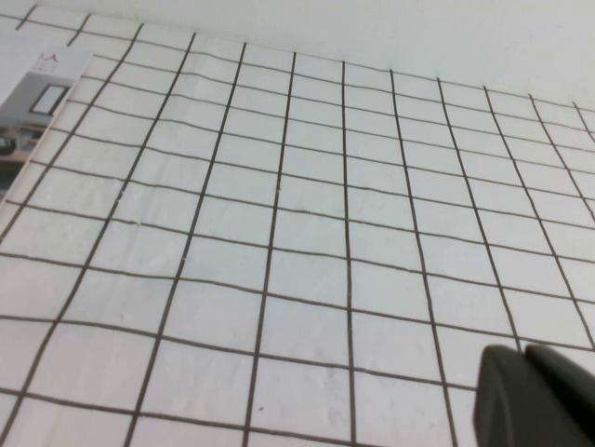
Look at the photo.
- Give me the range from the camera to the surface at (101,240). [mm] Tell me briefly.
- In camera coordinates, the surface at (101,240) has a depth of 317 millimeters.
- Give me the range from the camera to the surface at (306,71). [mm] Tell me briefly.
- In camera coordinates, the surface at (306,71) has a depth of 516 millimeters.
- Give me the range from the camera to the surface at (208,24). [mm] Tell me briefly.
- In camera coordinates, the surface at (208,24) has a depth of 531 millimeters.
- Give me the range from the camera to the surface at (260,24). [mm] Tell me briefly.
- In camera coordinates, the surface at (260,24) has a depth of 532 millimeters.
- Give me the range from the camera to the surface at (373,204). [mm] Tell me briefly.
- In camera coordinates, the surface at (373,204) has a depth of 389 millimeters.
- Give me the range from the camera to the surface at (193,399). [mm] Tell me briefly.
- In camera coordinates, the surface at (193,399) has a depth of 256 millimeters.
